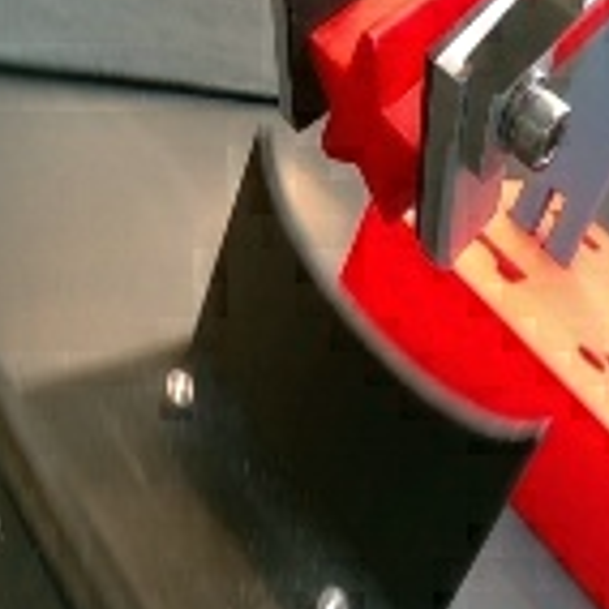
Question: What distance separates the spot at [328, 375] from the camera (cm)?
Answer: 22.0 cm.

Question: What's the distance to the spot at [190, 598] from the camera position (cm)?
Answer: 18.5 cm.

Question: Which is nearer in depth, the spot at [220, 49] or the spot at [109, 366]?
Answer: The spot at [109, 366].

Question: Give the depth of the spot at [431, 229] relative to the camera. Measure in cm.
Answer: 12.6 cm.

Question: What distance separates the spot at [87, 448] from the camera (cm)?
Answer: 20.4 cm.

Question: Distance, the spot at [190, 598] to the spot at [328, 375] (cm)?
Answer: 6.7 cm.

